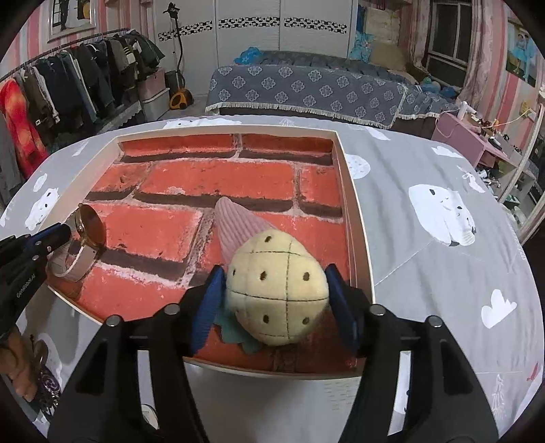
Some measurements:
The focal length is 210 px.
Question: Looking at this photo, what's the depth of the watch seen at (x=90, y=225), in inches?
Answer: Roughly 5.8 in from the viewpoint.

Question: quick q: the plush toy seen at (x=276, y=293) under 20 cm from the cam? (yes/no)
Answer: yes

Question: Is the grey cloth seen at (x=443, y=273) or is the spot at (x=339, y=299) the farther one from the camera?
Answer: The grey cloth seen at (x=443, y=273), it's more distant.

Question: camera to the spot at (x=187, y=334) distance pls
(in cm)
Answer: I'd say 6.5 cm.

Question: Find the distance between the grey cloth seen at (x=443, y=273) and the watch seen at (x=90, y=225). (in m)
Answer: Close to 0.327 m.

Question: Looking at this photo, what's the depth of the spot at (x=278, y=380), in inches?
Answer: Around 3.8 in.

